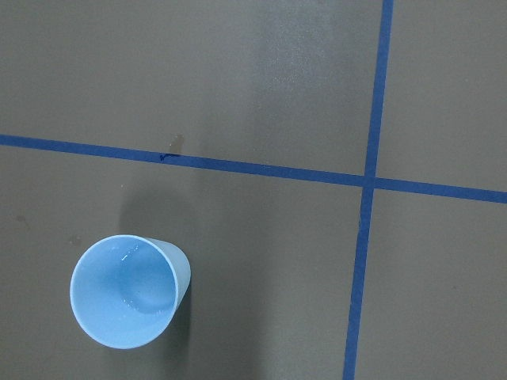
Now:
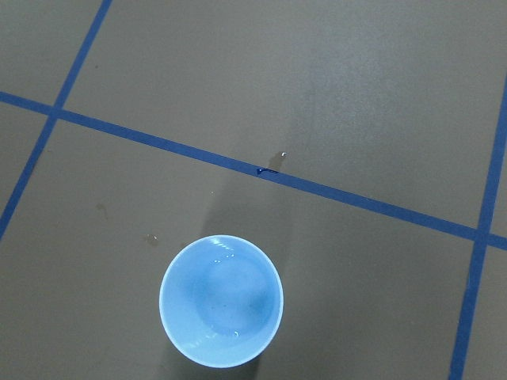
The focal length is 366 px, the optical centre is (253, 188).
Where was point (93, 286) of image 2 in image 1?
[31, 291]
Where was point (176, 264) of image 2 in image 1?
[81, 266]
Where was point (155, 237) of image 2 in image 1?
[78, 237]
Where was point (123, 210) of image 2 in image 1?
[42, 218]
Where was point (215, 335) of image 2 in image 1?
[141, 314]
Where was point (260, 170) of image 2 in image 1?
[163, 156]
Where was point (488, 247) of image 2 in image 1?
[375, 190]
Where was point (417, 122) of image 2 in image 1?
[300, 84]
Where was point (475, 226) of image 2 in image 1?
[362, 173]
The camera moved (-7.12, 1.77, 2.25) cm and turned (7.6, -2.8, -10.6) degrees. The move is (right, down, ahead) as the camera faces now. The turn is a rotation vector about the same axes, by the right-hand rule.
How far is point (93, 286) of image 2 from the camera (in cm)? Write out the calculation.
Match in image 1: (31, 291)
Lens distortion: small
Without the rotation = (31, 291) rotated by (-7.6, 2.8, 10.6) degrees = (27, 299)
Disparity in x = 27 - 93 = -66 px
Pixels from centre = 27 - 253 = -226 px
Depth = (focal length * move right - pixels from centre * move ahead) / disparity = (366 * (-7.12) - (-226) * 2.25) / (-66) = (-2605.92 - (-508.5)) / (-66) = -2097.42 / (-66) = 31.8 cm
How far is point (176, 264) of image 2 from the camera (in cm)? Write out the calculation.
Match in image 1: (81, 266)
Lens distortion: small
Without the rotation = (81, 266) rotated by (-7.6, 2.8, 10.6) degrees = (81, 284)
Disparity in x = 81 - 176 = -95 px
Pixels from centre = 81 - 253 = -172 px
Depth = (focal length * move right - pixels from centre * move ahead) / disparity = (366 * (-7.12) - (-172) * 2.25) / (-95) = (-2605.92 - (-387)) / (-95) = -2218.92 / (-95) = 23.4 cm
